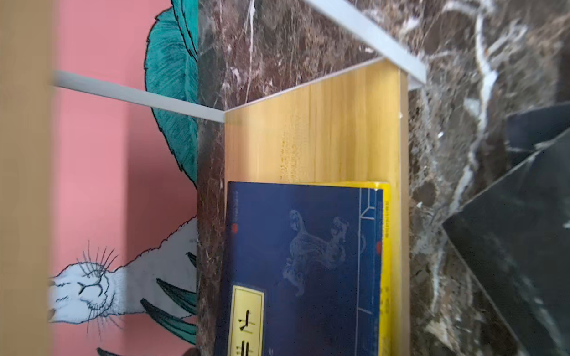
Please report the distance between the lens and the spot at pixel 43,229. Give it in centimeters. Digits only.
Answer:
7.3
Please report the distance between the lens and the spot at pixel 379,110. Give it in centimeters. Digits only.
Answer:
19.2
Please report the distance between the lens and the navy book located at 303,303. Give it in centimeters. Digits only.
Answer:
19.8
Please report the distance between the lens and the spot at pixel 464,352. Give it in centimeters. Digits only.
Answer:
17.9
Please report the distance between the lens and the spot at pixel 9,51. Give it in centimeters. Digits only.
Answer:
7.2
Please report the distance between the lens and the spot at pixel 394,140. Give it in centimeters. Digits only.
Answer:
18.4
